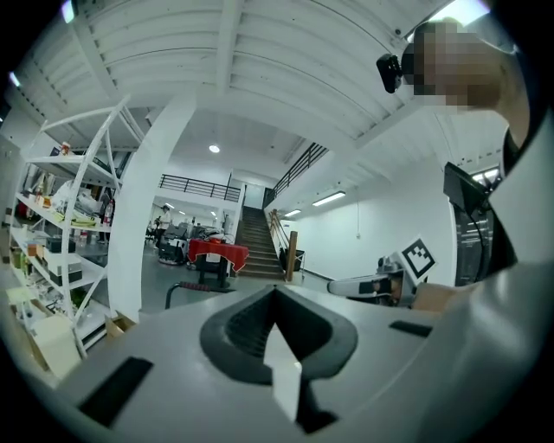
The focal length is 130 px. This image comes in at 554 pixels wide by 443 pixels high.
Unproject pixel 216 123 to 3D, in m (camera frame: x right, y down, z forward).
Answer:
(-2.405, -4.049, 4.351)

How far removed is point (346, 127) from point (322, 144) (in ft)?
1.50

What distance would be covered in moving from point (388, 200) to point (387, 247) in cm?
95.2

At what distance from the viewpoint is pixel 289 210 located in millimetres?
5483

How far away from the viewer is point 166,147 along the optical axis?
0.96 metres

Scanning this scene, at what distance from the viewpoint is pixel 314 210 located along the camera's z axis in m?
4.73

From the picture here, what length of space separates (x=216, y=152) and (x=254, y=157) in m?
1.98

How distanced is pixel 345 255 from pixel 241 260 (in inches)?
101.43

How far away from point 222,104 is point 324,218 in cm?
396.8

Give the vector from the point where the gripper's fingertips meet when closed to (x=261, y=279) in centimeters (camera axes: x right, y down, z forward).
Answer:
(-32.0, 132.6, 277.0)

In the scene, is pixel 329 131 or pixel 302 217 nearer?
pixel 329 131

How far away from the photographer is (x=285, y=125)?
1.43m

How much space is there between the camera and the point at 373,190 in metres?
2.53

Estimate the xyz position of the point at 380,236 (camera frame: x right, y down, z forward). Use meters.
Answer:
(2.161, 0.319, 2.236)

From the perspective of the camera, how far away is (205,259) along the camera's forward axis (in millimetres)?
2099

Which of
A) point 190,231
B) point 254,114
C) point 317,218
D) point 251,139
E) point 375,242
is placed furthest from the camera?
point 251,139

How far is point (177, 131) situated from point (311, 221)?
15.123 ft

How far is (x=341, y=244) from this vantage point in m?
3.25

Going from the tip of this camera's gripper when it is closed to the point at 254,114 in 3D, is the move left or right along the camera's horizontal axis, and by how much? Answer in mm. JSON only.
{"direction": "left", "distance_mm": 267}

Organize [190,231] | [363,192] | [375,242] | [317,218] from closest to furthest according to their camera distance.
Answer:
1. [375,242]
2. [363,192]
3. [190,231]
4. [317,218]

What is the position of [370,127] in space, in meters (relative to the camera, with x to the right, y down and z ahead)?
(1.351, -1.337, 1.368)

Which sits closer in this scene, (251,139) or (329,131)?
(329,131)

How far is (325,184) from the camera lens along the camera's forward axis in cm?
320.6

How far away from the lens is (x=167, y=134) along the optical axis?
914 millimetres

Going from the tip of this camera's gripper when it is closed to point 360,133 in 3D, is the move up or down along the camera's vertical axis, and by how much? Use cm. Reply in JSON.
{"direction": "up", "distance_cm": 137.0}

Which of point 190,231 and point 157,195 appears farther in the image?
point 157,195

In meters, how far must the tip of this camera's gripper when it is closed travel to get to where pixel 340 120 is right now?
2.14
